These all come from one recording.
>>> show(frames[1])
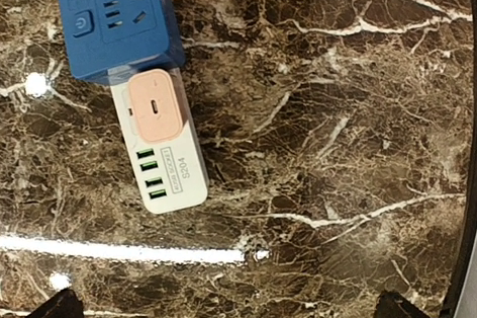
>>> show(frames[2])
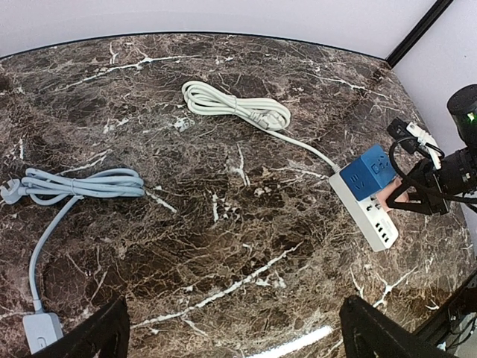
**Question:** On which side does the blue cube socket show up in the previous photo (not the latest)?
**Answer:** Left

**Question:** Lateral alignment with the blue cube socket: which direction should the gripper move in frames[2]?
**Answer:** Right

